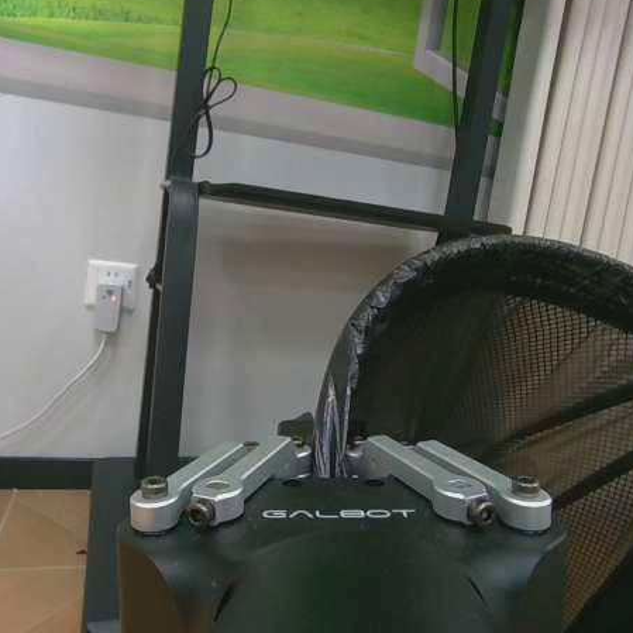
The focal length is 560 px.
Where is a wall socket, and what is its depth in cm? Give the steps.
Position in the image: (103, 272)
Edges: (85, 282), (137, 286)
Span in the image = √((137 − 85)² + (286 − 282)²) = 52 px
Physical span ≈ 8.9 cm
Distance = focal length × physical span / span in the image = 560 × 8.9 / 52 = 95.8 cm
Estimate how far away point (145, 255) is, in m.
1.006
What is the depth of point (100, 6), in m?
0.914
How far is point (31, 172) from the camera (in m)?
0.932
